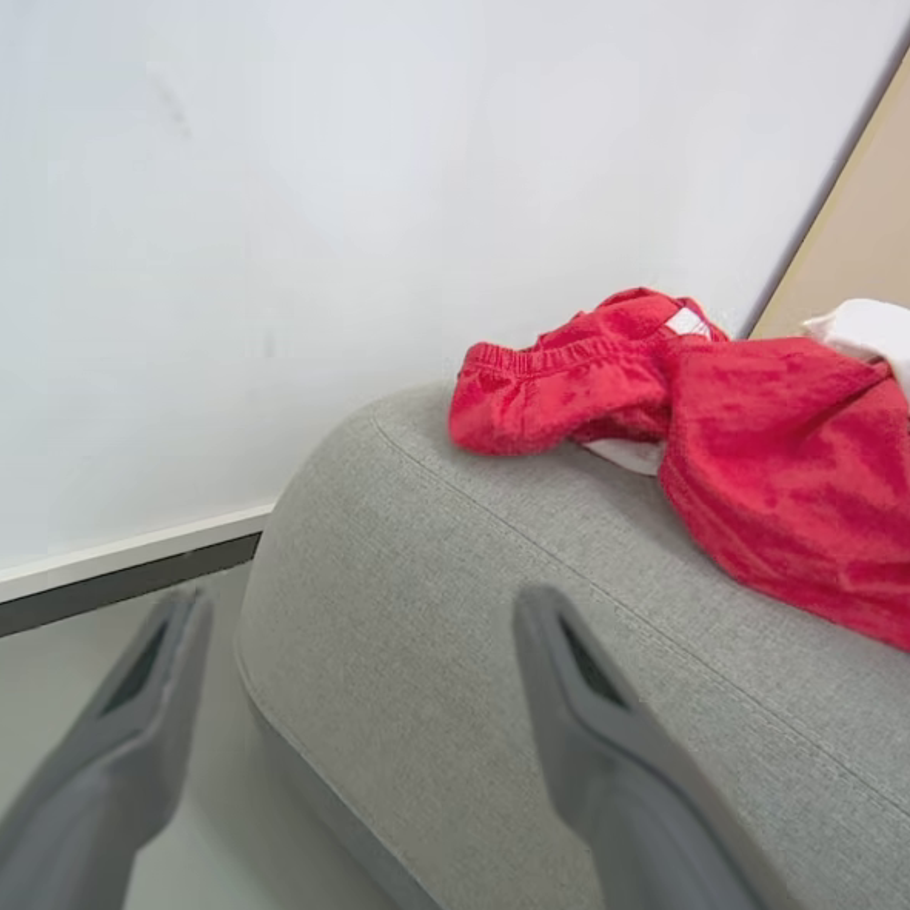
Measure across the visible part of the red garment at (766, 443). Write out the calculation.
True size ≈ 12.1 cm
Edges: (718, 562), (810, 340)
Apparent size = √((810 - 718)² + (562 - 340)²) = 240 px
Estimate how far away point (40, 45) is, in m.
0.42
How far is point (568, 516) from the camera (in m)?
0.39
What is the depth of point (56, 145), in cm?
46.0
